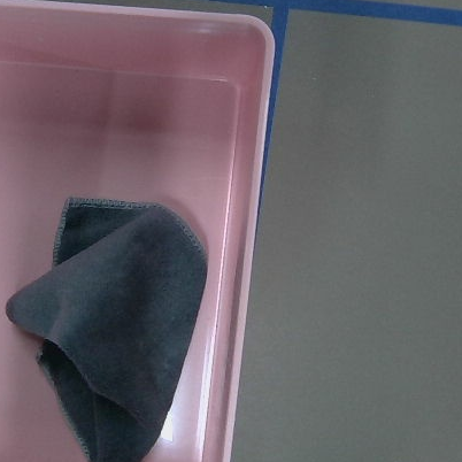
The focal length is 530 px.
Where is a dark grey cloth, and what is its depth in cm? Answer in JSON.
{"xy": [112, 309], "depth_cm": 32.3}
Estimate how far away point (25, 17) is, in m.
0.284
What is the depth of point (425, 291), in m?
0.358
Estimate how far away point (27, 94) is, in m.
0.369
